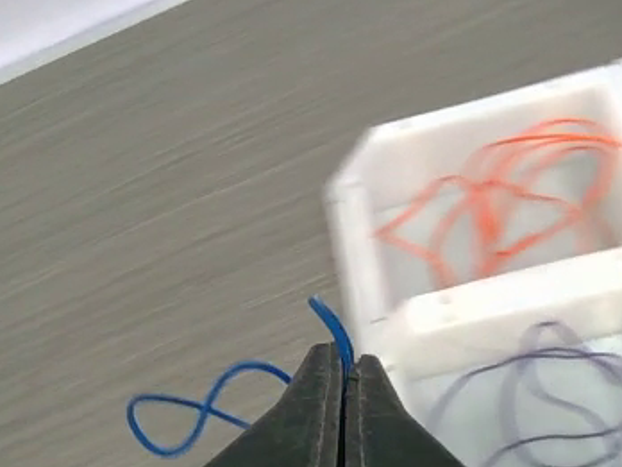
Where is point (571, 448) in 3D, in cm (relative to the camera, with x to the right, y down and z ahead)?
(14.3, 11.8, 36.8)

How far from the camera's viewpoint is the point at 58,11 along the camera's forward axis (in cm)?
63.4

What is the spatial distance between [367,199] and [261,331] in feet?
0.362

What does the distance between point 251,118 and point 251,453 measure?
469mm

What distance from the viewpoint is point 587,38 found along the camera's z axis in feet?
1.625

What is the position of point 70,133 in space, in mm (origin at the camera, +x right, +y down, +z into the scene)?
(-194, -80, 586)

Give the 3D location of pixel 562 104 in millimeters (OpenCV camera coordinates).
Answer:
(142, -73, 394)

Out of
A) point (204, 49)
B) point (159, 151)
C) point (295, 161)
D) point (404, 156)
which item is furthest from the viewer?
point (204, 49)

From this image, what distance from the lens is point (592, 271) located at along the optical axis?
0.337 metres

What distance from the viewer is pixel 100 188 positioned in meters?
0.550

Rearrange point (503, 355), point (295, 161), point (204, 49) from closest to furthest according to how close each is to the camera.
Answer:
point (503, 355) → point (295, 161) → point (204, 49)

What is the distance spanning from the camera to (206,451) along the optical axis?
1.408ft

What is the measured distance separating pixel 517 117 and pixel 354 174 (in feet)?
0.334

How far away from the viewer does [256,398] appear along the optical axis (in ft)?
1.434

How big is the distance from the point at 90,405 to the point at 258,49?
30.1 cm

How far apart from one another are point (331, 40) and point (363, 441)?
49.8cm

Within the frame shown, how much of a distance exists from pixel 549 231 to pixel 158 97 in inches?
12.87

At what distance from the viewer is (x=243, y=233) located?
0.496 m

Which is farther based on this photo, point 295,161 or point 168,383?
point 295,161

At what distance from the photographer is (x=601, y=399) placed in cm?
37.5

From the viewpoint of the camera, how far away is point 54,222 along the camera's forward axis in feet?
1.796

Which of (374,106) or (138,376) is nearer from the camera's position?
(138,376)

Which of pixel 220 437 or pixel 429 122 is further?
pixel 220 437
